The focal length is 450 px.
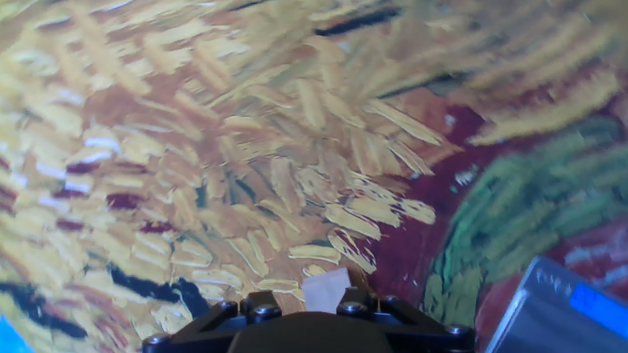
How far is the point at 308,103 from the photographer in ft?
1.023

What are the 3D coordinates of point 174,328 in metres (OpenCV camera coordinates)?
(-0.094, 0.102, 0.307)

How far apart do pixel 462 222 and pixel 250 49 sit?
0.188m

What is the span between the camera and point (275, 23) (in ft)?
1.039

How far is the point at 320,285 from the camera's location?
0.276m

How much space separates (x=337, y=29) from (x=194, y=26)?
0.101m

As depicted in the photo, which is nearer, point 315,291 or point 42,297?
point 315,291

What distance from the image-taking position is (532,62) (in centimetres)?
30.6

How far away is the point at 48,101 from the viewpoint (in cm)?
32.2

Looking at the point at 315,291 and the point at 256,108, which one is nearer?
the point at 315,291

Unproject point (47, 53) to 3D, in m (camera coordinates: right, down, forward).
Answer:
(-0.190, -0.088, 0.324)

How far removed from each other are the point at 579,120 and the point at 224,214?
247 mm

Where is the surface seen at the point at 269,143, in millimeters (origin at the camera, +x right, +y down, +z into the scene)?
(-31, -23, 312)

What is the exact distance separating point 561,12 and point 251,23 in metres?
0.213

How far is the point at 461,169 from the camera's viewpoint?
0.998ft

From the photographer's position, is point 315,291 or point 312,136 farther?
point 312,136

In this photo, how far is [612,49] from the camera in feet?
0.998

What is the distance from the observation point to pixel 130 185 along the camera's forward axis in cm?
31.5

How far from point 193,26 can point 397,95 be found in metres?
0.151

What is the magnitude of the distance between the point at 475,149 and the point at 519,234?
0.063 m

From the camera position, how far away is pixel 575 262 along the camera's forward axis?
0.973ft
